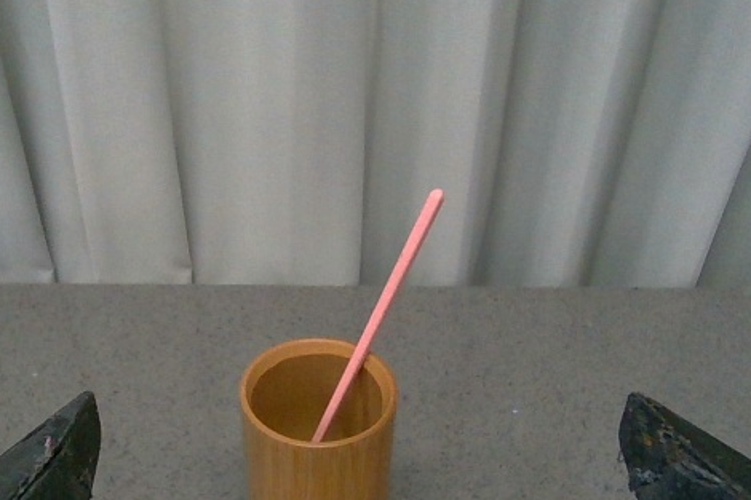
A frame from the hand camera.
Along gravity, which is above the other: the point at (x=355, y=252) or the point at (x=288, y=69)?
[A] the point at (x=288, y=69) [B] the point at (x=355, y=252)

[A]

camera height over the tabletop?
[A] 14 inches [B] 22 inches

[A]

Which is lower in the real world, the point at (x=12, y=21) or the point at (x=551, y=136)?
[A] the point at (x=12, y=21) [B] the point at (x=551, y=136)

[B]

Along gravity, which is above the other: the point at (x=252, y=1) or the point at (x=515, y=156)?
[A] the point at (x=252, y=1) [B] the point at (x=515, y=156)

[A]

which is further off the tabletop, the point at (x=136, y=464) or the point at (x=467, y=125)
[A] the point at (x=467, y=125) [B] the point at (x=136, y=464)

[A]

